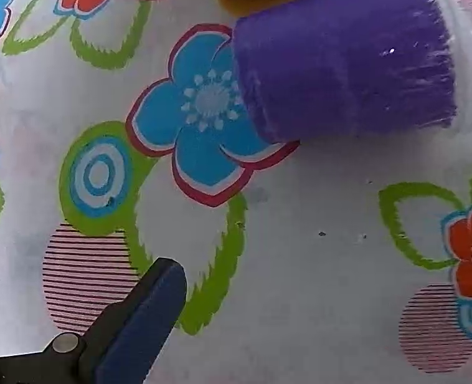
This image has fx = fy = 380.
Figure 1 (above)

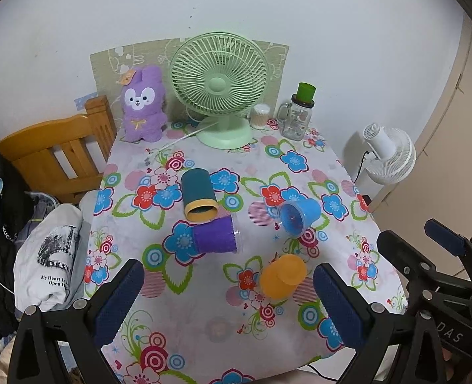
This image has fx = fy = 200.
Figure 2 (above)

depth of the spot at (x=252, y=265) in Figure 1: 15.6 cm
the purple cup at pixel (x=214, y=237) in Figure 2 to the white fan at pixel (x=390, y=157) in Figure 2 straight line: 83.9 cm
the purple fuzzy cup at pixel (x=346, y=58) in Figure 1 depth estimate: 11.0 cm
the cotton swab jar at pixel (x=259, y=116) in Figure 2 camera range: 62.3 cm
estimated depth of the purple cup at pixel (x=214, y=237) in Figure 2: 33.7 cm
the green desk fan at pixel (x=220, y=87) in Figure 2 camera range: 38.3 cm
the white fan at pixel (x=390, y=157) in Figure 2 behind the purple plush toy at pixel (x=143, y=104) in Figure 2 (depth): 22.0 cm
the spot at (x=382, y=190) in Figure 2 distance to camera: 126.7 cm
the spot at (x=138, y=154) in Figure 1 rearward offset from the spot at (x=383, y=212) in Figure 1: 3.3 cm
